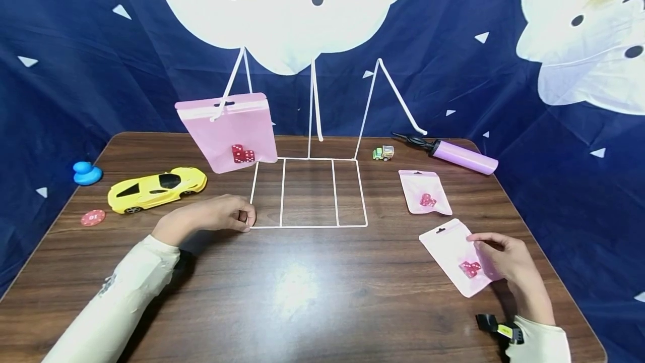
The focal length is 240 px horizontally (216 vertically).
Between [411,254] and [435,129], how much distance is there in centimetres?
42.3

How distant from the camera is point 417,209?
21.61 inches

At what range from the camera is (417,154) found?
686 millimetres

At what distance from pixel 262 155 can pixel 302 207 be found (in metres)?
0.191

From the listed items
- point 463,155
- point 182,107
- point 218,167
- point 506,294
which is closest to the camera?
point 182,107

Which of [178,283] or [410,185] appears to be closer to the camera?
[178,283]

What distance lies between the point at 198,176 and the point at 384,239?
1.425ft

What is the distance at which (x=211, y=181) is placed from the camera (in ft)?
1.834

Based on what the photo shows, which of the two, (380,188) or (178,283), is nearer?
(178,283)

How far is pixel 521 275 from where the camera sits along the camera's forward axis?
1.282 feet

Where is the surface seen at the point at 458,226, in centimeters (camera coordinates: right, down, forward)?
(28.0, 11.1, 52.0)

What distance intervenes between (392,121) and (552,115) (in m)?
0.337

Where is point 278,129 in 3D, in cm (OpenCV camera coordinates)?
(-14.5, -15.7, 65.1)

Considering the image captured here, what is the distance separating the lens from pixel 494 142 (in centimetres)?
66.9

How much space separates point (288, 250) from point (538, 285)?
0.429 meters

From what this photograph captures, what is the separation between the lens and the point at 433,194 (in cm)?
57.9

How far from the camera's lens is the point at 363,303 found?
42.5 cm

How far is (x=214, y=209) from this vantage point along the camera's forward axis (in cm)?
39.6

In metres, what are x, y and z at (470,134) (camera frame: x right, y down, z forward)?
(0.430, -0.156, 0.727)

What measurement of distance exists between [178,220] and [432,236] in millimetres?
484

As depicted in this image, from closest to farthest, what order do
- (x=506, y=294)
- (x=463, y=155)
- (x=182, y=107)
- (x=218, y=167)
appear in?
(x=182, y=107) < (x=218, y=167) < (x=506, y=294) < (x=463, y=155)

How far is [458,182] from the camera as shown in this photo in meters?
0.625

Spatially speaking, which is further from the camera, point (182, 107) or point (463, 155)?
point (463, 155)
